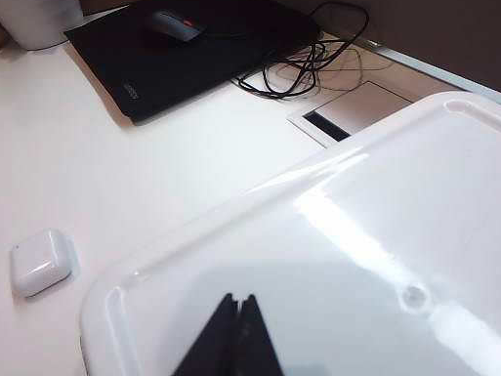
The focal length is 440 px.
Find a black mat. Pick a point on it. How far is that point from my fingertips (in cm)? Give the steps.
Where the fingertips would meet: pixel (241, 313), depth: about 9.6 cm
Black mat: pixel (200, 39), depth: about 62.1 cm
Ahead = object depth - fingertip depth = 62.1 - 9.6 = 52.5 cm
Right of the fingertips: about -10.6 cm
Down from the fingertips: about -17.8 cm
Straight-line distance = sqrt(ahead^2 + right^2 + down^2) = sqrt(52.5^2 + (-10.6)^2 + (-17.8)^2) = 56.4 cm
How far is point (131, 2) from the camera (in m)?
0.858
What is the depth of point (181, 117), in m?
0.516
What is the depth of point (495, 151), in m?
0.170
